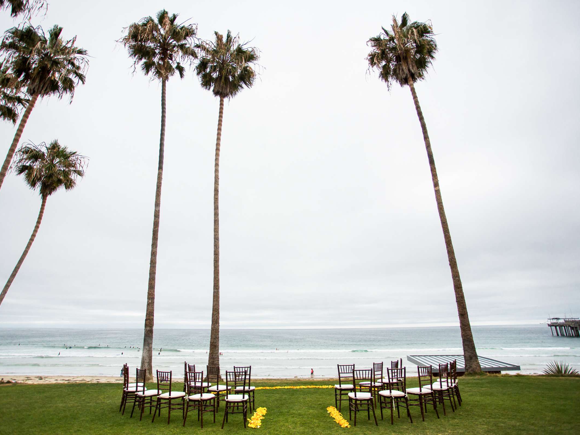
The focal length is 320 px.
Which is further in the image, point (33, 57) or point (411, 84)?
point (411, 84)

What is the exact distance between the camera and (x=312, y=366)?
3757 centimetres

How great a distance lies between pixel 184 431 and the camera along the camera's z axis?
6550mm

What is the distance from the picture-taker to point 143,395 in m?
7.33

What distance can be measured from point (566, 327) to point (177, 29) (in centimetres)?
10437

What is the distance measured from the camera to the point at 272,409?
837cm

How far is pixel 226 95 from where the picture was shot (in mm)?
16050

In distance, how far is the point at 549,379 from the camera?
1067cm

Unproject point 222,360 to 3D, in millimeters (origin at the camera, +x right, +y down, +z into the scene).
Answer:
(-9740, 20560, 46078)

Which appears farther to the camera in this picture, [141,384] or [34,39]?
[34,39]

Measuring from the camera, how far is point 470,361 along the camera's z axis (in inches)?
519

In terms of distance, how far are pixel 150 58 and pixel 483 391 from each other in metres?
19.0

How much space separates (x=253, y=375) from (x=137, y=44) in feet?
89.8

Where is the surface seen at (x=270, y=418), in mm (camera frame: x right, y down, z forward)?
(-444, 4657, 7419)

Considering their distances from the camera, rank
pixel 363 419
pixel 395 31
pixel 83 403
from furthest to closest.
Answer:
pixel 395 31 → pixel 83 403 → pixel 363 419

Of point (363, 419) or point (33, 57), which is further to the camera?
point (33, 57)

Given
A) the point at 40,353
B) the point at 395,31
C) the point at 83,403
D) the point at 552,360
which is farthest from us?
the point at 40,353

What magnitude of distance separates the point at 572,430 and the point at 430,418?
270 cm

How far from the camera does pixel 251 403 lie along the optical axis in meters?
8.76

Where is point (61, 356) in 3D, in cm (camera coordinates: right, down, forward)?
(-3552, 2158, 4933)

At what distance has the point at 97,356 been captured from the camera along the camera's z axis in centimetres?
4978

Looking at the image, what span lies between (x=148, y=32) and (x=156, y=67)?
4.97ft

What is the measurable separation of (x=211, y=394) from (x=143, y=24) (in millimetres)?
16064
